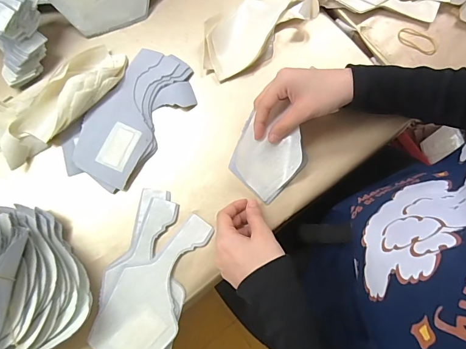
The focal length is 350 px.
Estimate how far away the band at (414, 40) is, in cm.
48.6
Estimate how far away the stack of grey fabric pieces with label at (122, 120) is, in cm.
45.3
